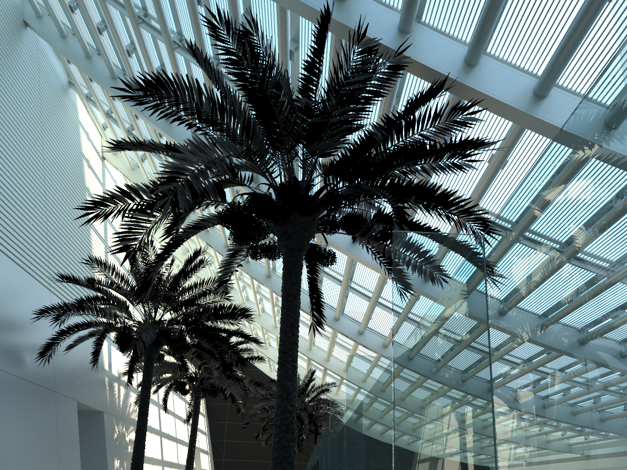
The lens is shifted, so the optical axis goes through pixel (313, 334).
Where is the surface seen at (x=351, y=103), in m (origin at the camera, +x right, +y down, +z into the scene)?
(0.40, -2.45, 5.64)

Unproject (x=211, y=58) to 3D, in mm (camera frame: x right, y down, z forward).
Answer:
(-2014, -5451, 10544)

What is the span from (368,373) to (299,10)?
505 cm

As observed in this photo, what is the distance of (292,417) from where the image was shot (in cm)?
600

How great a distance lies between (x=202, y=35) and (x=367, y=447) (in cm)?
813

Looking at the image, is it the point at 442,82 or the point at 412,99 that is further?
the point at 412,99

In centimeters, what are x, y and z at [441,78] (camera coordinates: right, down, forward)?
(164, -326, 681)

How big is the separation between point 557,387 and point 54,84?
1814cm

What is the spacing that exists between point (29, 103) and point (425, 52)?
1137 cm

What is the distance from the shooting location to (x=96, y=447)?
1514cm

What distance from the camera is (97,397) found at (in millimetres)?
15134

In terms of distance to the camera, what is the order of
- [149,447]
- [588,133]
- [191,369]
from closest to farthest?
[588,133]
[149,447]
[191,369]

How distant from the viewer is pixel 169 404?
24.7m

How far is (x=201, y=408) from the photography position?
34.0 metres

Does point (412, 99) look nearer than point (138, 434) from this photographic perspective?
Yes

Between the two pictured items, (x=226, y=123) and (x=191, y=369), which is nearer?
(x=226, y=123)

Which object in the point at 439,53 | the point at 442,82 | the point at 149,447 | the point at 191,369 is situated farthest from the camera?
the point at 191,369

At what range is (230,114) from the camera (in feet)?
19.1

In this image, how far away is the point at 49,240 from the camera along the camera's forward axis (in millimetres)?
13509

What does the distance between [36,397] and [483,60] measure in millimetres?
10432

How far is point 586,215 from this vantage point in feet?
6.12

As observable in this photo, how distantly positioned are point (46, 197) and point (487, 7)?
38.8 ft

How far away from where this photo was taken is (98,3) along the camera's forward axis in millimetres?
12015
